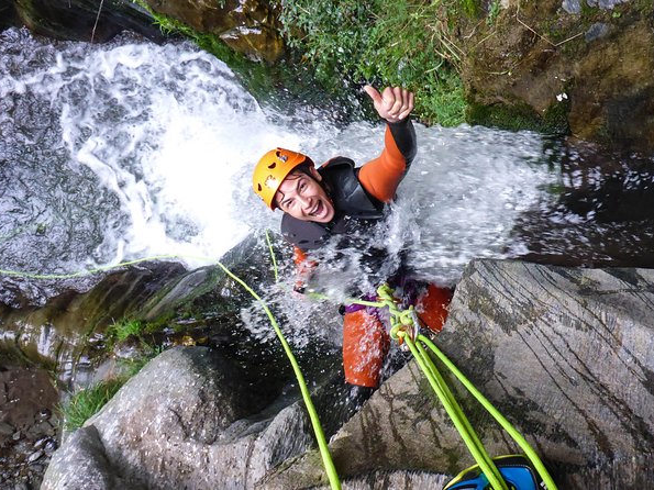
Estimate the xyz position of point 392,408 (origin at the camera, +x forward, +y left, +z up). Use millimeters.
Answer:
(2106, -267, -661)

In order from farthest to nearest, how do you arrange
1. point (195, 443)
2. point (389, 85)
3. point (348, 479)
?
point (389, 85) → point (195, 443) → point (348, 479)

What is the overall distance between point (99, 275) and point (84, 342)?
3.75 ft

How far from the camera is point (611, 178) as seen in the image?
135 inches

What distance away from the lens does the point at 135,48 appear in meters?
6.35

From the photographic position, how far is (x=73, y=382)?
4679 mm

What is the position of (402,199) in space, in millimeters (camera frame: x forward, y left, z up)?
(4058, -593, 356)

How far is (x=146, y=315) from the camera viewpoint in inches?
180

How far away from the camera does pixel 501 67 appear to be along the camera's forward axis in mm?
3675

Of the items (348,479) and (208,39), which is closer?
(348,479)

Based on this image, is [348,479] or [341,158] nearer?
[348,479]

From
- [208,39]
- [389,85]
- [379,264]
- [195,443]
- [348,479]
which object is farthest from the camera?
[208,39]

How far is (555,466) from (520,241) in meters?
2.13

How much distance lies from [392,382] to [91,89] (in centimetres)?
594

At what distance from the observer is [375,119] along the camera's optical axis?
16.7ft

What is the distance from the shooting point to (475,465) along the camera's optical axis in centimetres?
172

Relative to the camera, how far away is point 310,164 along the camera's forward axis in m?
3.57

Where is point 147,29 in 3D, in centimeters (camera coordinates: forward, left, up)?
(617, 211, 255)

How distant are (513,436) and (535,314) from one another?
0.69m

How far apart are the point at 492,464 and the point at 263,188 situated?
7.68 ft

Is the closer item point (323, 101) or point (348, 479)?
point (348, 479)

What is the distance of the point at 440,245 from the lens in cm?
393

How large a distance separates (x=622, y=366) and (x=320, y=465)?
1.20 meters
